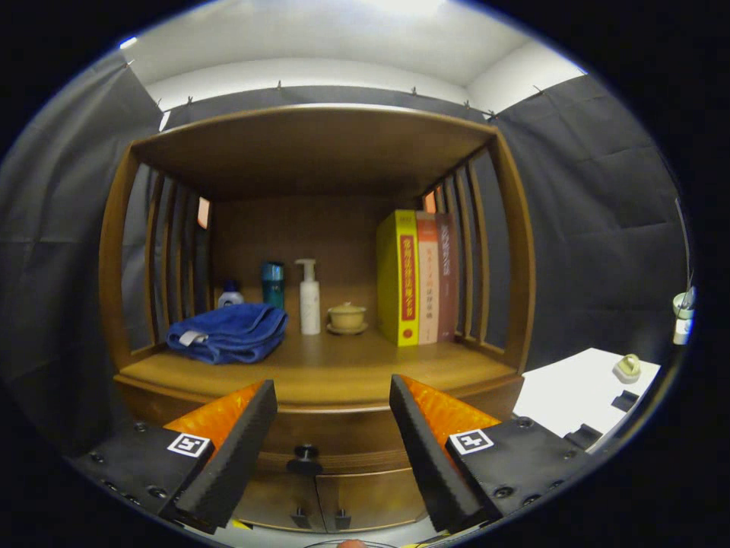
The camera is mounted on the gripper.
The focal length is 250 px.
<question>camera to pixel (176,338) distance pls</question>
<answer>30.8cm.</answer>
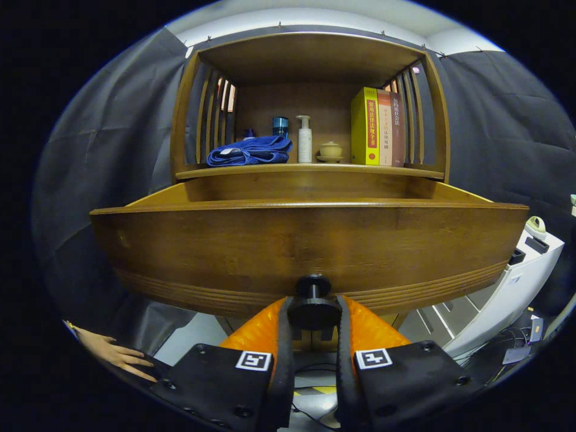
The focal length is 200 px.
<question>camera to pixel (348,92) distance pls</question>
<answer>57.6cm.</answer>
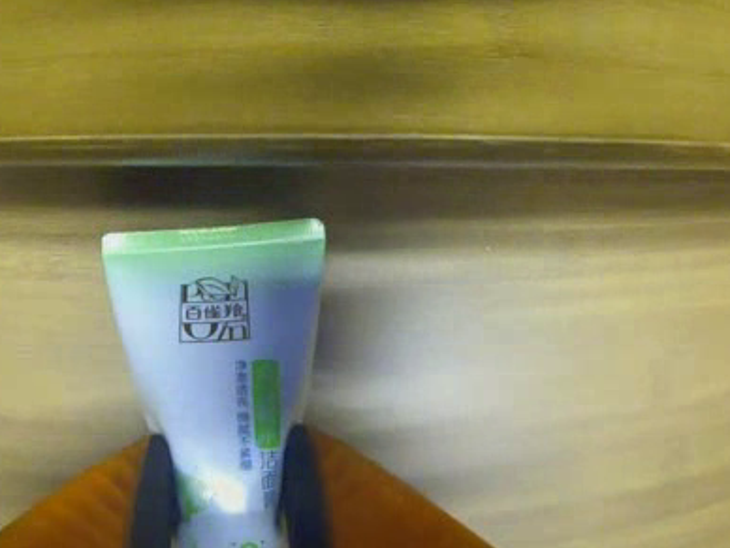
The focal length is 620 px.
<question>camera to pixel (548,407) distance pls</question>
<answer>19.8cm.</answer>
